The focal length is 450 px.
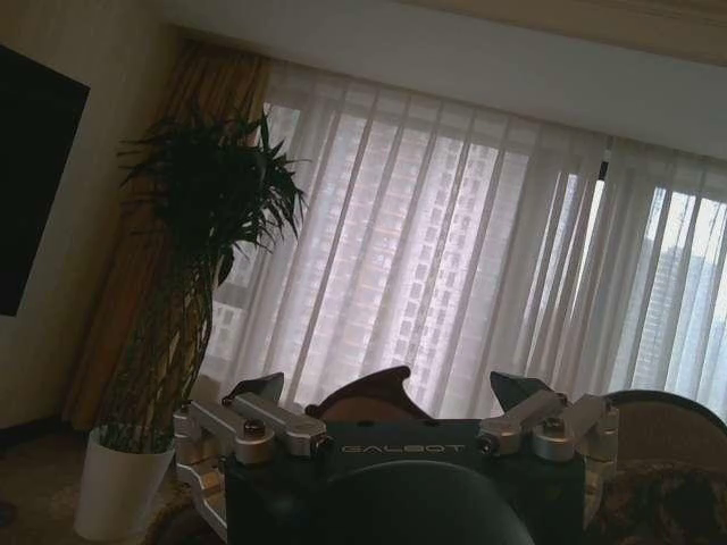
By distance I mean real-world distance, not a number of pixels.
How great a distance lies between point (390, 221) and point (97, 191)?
4.973 ft

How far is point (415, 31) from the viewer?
1856 millimetres

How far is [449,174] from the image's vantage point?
2.50 metres

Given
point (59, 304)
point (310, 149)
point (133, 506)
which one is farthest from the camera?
point (310, 149)

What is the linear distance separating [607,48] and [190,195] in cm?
166.0

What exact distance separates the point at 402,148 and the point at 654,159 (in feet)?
4.57

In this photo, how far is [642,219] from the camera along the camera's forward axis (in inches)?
95.63

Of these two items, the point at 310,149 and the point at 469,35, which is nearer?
the point at 469,35

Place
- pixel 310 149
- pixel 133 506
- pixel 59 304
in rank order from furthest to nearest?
pixel 310 149 → pixel 59 304 → pixel 133 506

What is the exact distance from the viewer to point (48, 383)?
2272 mm

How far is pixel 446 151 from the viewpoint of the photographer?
2519 mm

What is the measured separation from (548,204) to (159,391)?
7.459 feet

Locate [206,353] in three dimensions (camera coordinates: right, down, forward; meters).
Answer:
(-0.900, 0.428, 2.510)

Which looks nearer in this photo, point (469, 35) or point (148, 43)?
point (469, 35)

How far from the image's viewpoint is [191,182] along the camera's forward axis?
5.648 feet

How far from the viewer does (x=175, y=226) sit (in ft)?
5.79

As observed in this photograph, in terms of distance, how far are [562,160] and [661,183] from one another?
55.0 cm

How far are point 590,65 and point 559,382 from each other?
1.50 metres

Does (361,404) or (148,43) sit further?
(148,43)

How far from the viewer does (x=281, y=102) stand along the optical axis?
2641 millimetres

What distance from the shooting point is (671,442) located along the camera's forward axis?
1651mm

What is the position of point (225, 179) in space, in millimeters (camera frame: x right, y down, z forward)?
(-542, -377, 1721)

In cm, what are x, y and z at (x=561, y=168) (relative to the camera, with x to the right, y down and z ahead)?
(108.4, -60.5, 247.0)
